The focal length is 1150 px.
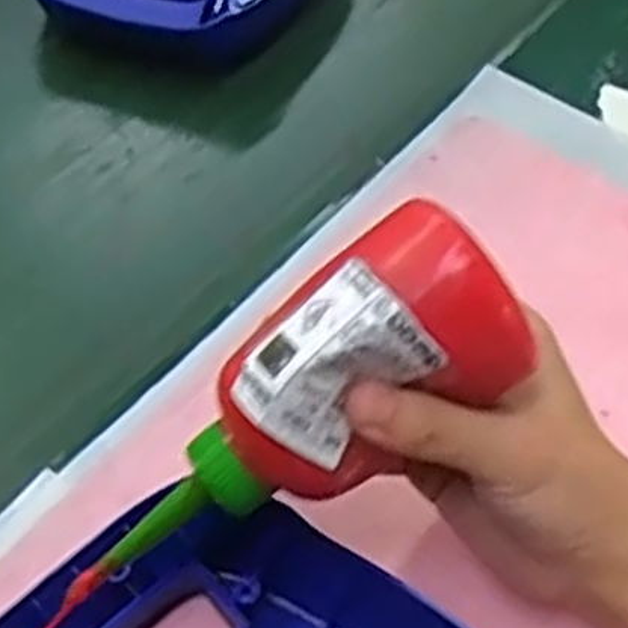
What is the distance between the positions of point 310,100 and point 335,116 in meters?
0.02

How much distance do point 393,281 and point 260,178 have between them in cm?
26.5

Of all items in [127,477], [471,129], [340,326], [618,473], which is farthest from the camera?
[471,129]

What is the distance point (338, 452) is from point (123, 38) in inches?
14.49

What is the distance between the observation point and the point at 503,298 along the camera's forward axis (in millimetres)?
344

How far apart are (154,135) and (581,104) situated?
22.3cm

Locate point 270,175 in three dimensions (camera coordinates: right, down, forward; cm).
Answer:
(-2.2, -7.1, 59.8)

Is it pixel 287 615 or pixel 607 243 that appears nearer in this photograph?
pixel 287 615

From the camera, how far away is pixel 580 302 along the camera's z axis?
0.51 m

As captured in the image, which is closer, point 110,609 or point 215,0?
point 110,609

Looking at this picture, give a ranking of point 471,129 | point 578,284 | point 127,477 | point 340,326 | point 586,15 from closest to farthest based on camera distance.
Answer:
point 340,326 < point 127,477 < point 578,284 < point 471,129 < point 586,15

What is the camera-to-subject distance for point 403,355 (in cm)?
34.1

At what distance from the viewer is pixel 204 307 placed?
1.692ft

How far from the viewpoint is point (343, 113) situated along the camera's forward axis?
631 mm

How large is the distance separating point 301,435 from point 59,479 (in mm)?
151

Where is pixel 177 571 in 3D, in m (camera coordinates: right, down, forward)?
(-0.049, 0.092, 0.407)

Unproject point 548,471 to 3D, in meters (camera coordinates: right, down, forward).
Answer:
(0.073, 0.049, 0.361)

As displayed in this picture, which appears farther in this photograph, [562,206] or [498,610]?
[562,206]

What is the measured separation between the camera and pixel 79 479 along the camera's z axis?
455mm

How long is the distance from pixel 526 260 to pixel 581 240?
0.03m

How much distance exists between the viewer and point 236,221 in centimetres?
56.8

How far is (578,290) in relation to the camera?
517 mm

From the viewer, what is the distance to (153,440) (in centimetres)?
46.3
